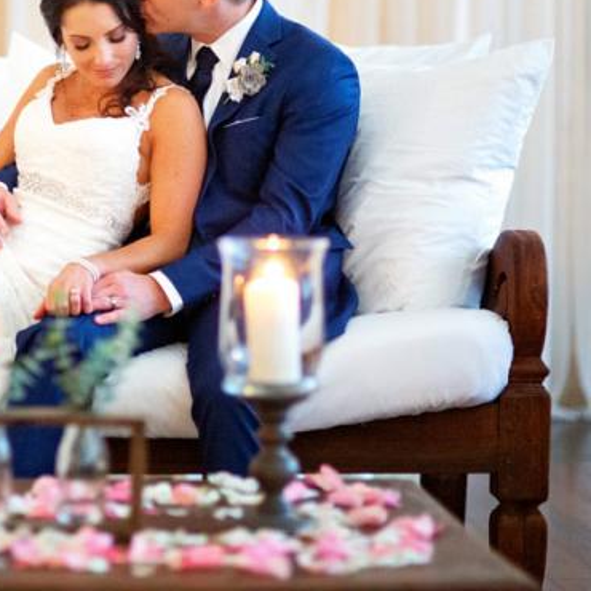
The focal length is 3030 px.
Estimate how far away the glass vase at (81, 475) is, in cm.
420.9
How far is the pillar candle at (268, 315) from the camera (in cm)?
429.8
